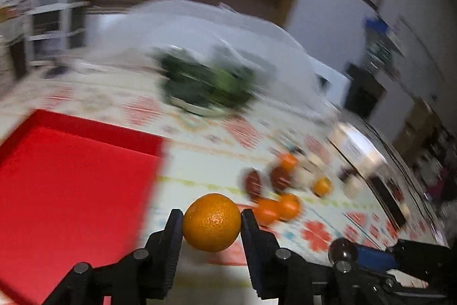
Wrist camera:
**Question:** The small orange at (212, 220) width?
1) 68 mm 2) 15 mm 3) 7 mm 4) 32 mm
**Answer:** 4

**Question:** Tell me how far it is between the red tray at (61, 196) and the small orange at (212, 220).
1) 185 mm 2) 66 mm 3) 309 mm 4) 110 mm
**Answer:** 1

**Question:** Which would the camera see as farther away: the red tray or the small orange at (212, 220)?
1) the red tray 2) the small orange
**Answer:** 1

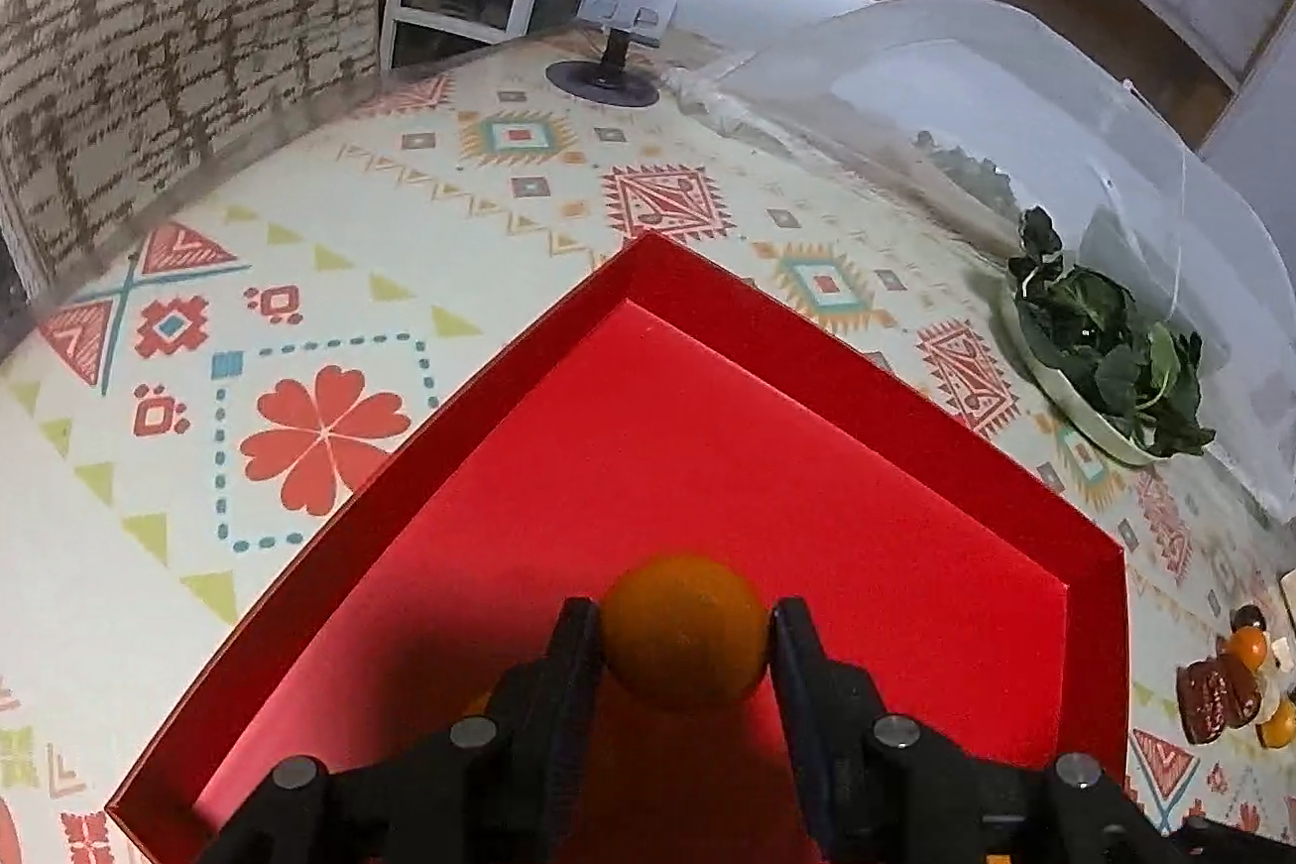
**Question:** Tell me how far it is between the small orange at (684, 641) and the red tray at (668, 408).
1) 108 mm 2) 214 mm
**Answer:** 1

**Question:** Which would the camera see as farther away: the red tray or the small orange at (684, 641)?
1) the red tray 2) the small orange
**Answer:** 1

